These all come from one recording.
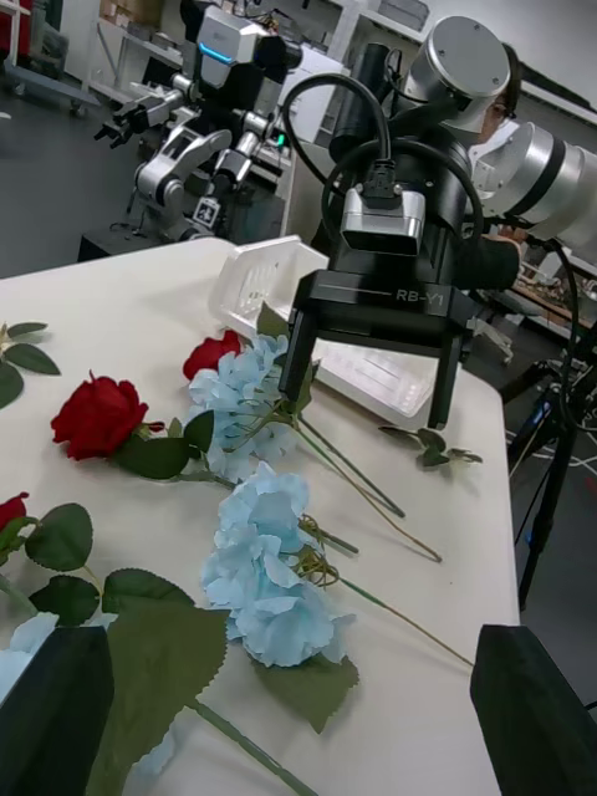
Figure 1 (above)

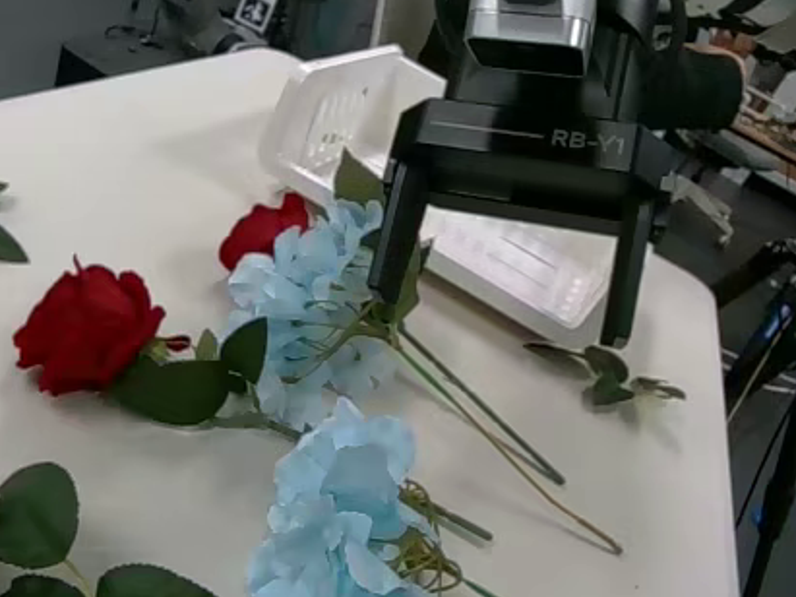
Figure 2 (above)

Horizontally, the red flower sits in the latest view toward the left.
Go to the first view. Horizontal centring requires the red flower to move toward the right.
